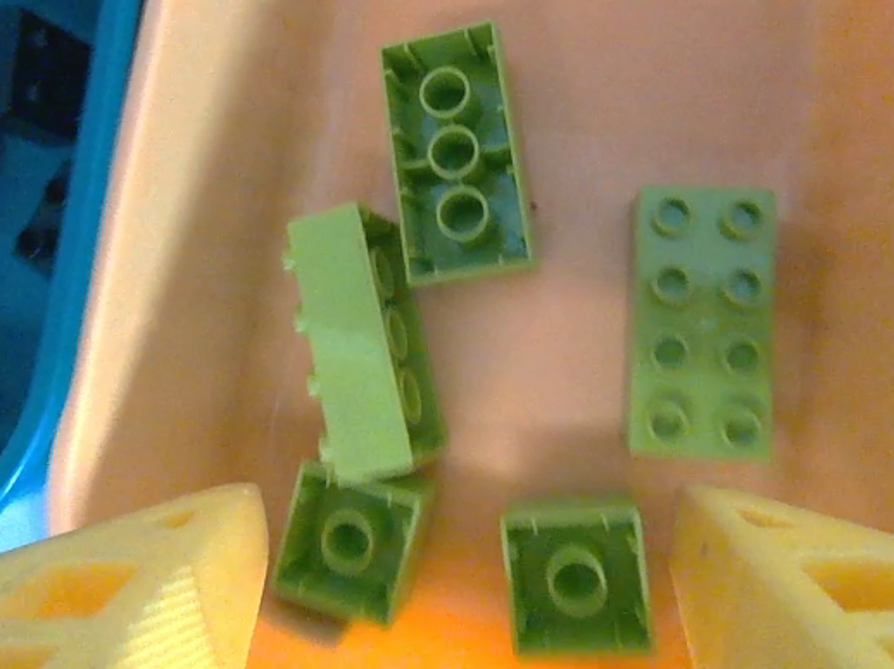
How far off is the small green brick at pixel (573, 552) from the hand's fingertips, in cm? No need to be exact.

about 7 centimeters

